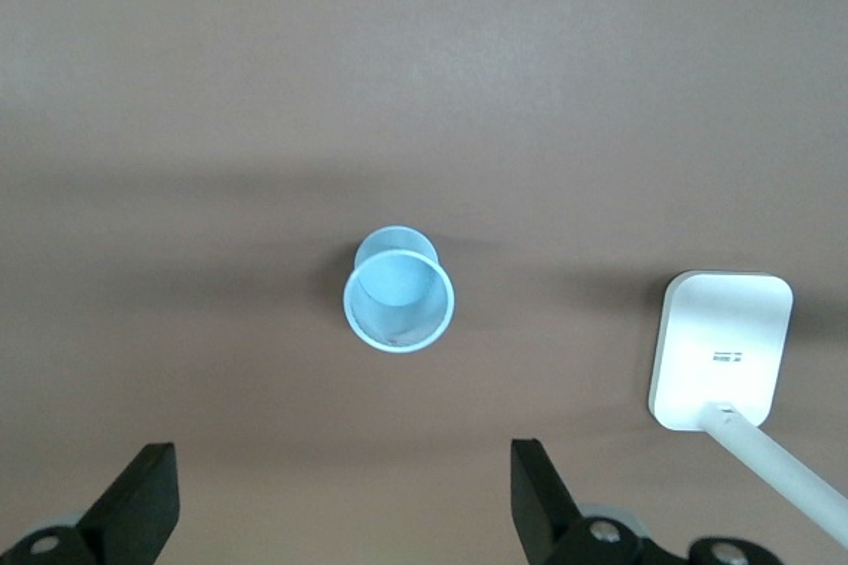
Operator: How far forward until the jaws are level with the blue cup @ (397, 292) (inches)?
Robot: 14.8 inches
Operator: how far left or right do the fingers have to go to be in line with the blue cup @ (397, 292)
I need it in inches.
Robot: Right: 1.1 inches
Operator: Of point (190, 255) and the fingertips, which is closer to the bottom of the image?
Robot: The fingertips
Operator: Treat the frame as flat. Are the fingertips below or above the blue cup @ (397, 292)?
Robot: Below
